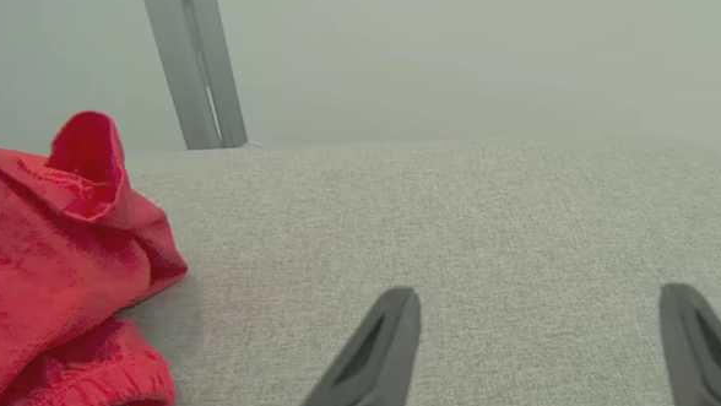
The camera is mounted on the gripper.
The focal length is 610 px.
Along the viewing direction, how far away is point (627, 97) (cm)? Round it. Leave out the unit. 77
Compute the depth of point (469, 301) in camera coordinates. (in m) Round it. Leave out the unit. 0.30
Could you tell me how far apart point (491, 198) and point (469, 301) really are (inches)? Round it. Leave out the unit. 4
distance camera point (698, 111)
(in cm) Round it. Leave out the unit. 76
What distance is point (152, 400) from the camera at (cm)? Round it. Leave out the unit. 24
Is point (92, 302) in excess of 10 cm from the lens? yes
